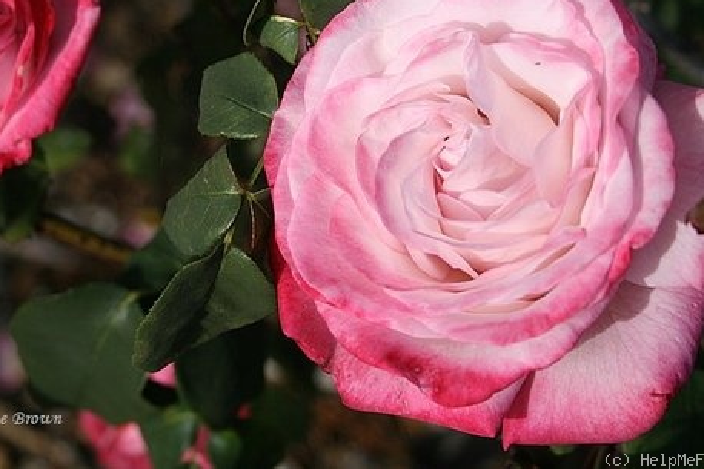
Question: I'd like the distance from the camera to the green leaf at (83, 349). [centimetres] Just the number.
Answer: 53.6

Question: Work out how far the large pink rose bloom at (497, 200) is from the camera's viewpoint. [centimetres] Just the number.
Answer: 39.4

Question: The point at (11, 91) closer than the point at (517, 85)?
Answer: No.

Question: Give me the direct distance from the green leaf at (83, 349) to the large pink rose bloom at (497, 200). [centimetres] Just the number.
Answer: 18.2

